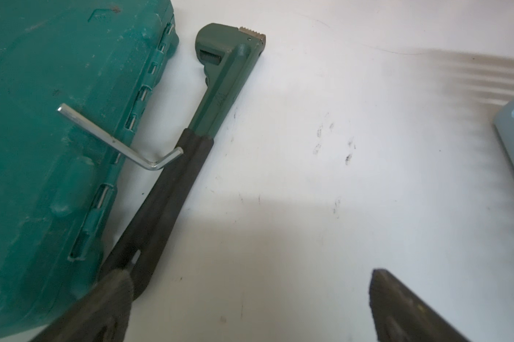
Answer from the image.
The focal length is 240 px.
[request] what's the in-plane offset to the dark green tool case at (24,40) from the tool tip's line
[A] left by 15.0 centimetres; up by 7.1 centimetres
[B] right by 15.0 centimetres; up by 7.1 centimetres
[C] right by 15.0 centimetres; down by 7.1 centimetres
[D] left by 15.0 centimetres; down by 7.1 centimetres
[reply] A
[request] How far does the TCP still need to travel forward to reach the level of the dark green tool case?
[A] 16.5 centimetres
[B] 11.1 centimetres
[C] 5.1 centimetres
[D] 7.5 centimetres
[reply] B
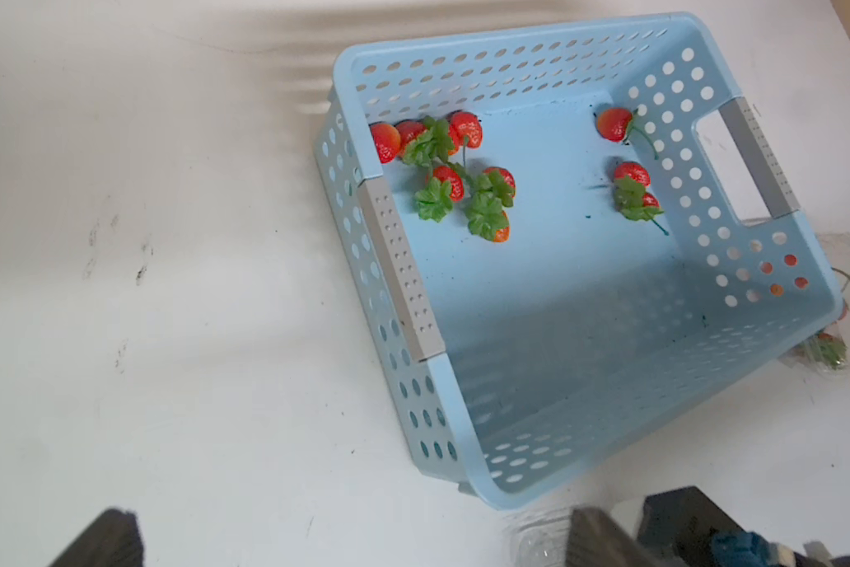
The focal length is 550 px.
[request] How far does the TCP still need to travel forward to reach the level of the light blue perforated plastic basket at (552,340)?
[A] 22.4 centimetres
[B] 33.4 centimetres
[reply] A
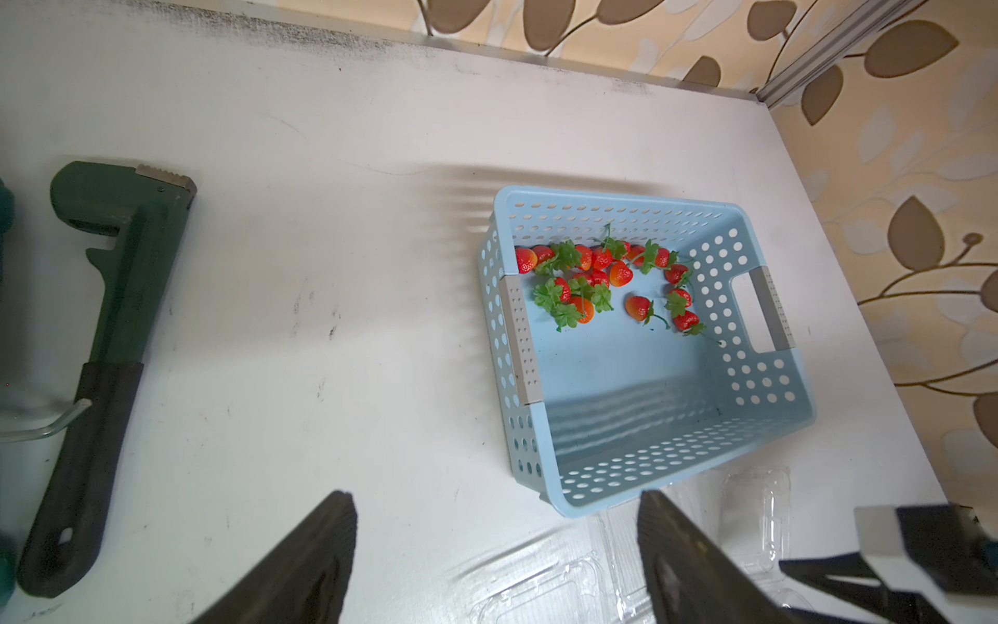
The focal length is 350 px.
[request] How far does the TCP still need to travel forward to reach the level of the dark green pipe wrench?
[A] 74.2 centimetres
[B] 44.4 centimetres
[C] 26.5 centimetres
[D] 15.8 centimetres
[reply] D
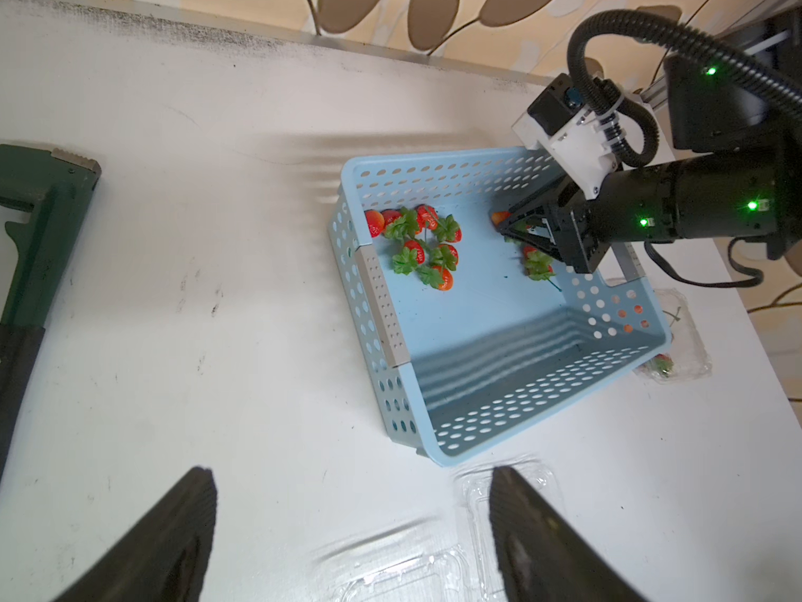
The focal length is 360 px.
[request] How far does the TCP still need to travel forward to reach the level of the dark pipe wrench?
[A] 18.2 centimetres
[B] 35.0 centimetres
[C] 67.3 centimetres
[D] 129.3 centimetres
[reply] A
